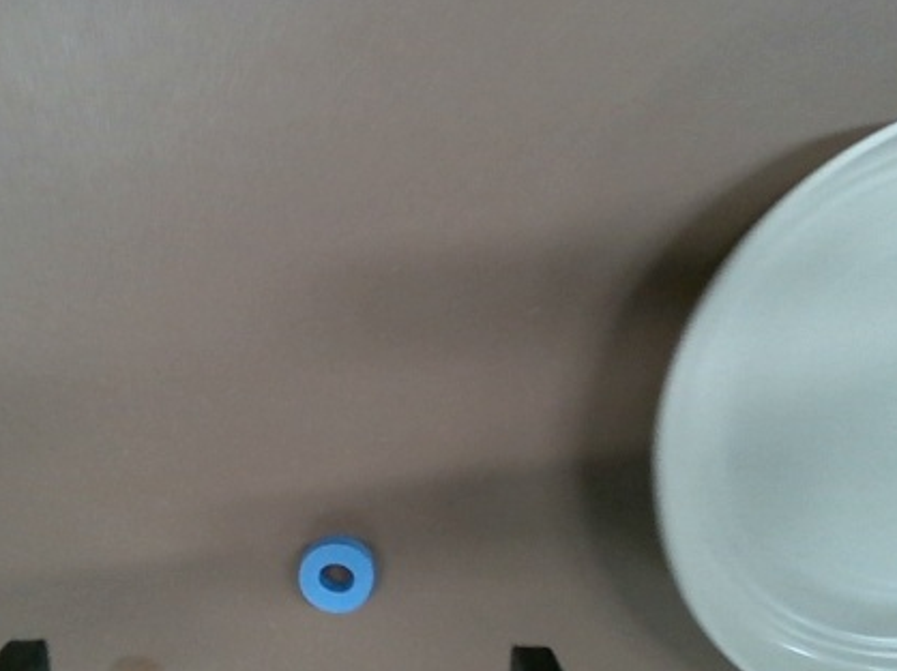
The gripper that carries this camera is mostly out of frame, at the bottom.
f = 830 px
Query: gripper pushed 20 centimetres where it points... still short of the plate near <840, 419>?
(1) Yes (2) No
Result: (2)
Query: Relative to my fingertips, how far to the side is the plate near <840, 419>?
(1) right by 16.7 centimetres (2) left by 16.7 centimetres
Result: (1)
